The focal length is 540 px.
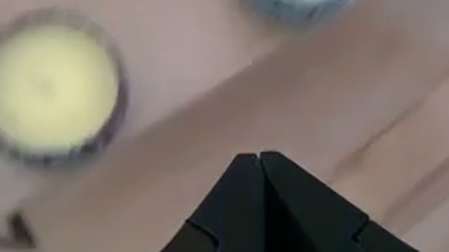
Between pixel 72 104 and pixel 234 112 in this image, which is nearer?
pixel 72 104

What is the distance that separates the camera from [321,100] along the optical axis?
42.8 centimetres

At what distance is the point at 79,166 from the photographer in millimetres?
236

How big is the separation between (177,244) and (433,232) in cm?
39.2

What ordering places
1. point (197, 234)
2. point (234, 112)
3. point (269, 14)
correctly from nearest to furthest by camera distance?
1. point (197, 234)
2. point (269, 14)
3. point (234, 112)

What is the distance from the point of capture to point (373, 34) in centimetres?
44.9

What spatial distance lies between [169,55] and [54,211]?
0.577 ft

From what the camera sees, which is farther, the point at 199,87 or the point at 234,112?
the point at 234,112

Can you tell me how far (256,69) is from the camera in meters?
0.425

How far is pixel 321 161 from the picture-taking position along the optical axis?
417 mm

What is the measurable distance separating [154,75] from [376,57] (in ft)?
0.819

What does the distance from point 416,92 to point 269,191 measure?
388 millimetres

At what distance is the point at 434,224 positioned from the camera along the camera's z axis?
1.386 feet

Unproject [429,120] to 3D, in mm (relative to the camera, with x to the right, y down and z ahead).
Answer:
(164, -5, 441)

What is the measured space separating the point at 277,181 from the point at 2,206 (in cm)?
17.6

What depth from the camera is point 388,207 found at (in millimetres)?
419

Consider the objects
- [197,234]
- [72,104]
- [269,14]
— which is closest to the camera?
[197,234]

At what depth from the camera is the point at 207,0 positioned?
0.267 m

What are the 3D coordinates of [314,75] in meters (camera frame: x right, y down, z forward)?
(0.071, -0.040, 0.432)

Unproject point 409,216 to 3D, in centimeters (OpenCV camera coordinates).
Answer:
(13.9, 6.7, 42.1)

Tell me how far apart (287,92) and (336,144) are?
54 mm

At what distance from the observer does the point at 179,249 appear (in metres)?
0.069

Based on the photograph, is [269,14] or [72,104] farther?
[269,14]
